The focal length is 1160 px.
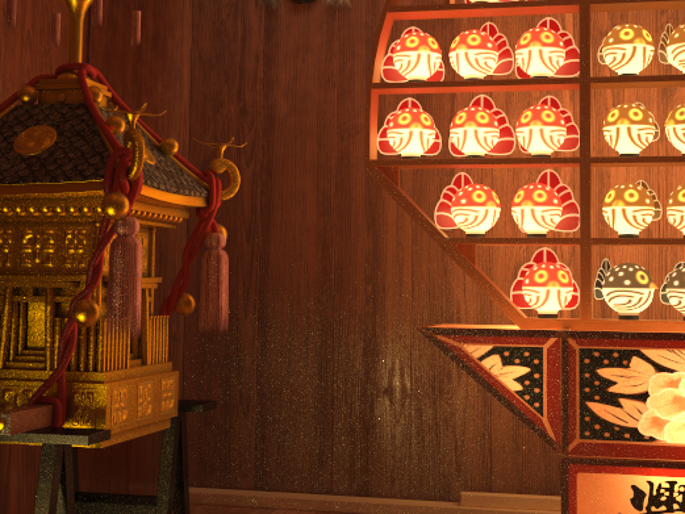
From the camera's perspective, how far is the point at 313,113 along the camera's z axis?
3.98 m

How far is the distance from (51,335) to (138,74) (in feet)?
4.88

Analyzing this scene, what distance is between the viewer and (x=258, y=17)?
159 inches

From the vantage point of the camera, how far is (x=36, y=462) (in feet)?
10.1

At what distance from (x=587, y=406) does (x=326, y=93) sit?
1.51 meters

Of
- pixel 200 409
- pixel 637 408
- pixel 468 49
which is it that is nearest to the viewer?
pixel 200 409

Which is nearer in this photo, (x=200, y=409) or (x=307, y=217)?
(x=200, y=409)

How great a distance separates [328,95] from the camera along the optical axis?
13.0 feet

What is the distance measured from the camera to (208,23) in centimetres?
408

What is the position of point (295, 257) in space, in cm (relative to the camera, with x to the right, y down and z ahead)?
(-16, 0, 398)

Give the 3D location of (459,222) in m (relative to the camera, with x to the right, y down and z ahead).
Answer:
(0.33, -0.10, 3.25)

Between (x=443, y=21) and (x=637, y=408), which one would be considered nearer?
(x=637, y=408)

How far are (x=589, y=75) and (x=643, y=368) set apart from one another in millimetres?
804

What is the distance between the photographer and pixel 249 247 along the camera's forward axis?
4022 millimetres

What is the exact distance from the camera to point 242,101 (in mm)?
4043

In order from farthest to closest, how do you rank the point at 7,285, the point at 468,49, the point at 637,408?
the point at 468,49 > the point at 637,408 > the point at 7,285

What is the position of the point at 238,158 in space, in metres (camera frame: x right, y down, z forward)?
(-0.36, -0.34, 4.04)

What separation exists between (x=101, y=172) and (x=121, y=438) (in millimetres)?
552

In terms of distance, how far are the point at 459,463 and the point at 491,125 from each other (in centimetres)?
120

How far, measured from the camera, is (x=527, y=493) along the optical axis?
3.78 metres

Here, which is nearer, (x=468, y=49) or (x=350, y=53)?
(x=468, y=49)

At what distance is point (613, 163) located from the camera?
314cm

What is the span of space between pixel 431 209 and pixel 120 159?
180cm
